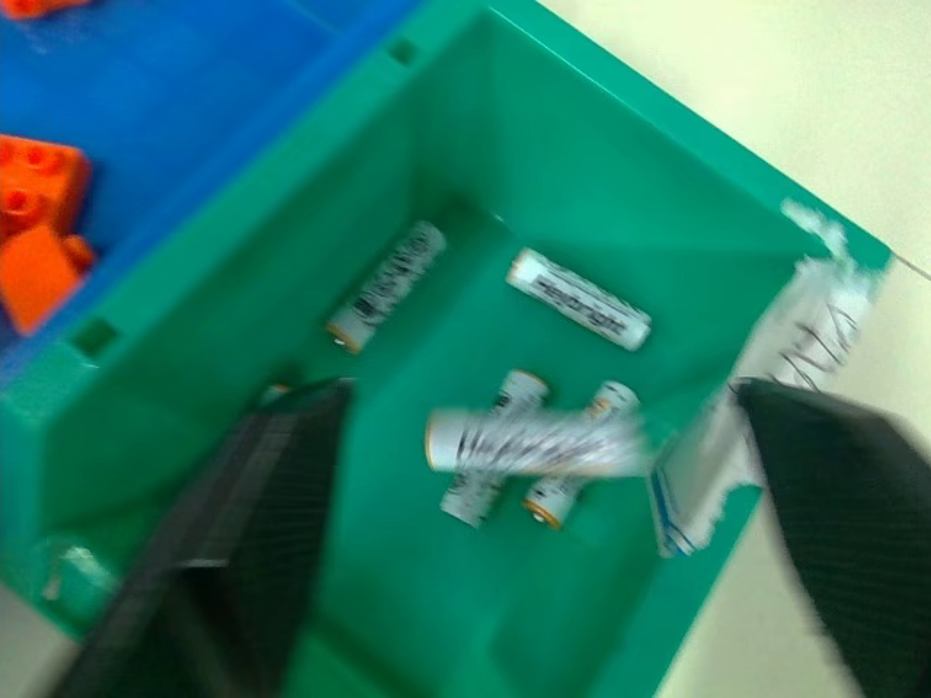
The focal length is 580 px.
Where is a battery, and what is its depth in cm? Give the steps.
Location: (586, 304)
Edges: (514, 263), (645, 336)
Apparent span = √((645 − 514)² + (336 − 263)²) = 150 px
Real span ≈ 5.2 cm
Distance from the camera = focal length × real span ÷ apparent span = 580 × 5.2 ÷ 150 = 20.1 cm
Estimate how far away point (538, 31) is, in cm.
13.9
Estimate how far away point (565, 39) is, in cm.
14.0
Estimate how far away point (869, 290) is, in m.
0.136
